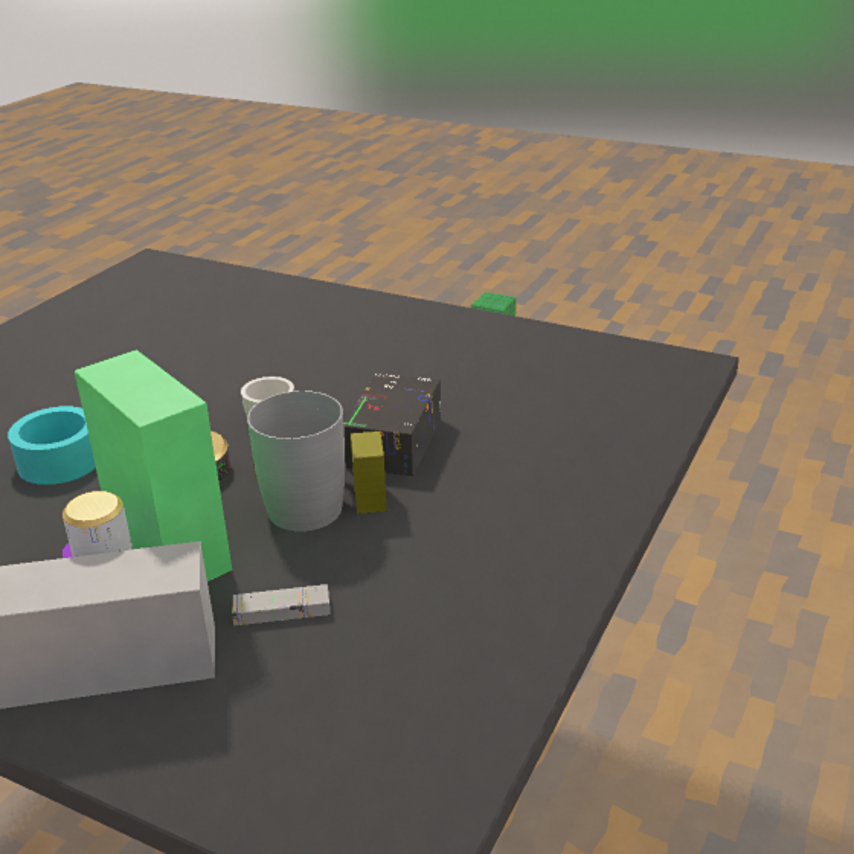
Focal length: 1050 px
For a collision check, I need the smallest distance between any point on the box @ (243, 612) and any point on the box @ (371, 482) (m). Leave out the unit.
0.139
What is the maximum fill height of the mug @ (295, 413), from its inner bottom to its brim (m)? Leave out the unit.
0.119
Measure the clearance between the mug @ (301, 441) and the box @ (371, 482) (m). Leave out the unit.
0.008
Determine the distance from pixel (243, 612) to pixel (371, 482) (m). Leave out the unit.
0.214
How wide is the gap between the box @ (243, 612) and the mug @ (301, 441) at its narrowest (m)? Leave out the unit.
0.108
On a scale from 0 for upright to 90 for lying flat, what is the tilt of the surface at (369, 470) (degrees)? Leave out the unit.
0
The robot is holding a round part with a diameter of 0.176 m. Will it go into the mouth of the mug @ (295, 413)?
Nope.
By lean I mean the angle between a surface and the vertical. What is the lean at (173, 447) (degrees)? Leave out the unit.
0
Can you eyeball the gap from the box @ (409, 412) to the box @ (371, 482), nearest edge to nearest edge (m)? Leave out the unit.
0.026
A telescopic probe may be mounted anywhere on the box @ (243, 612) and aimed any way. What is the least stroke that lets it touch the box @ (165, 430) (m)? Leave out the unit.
0.051
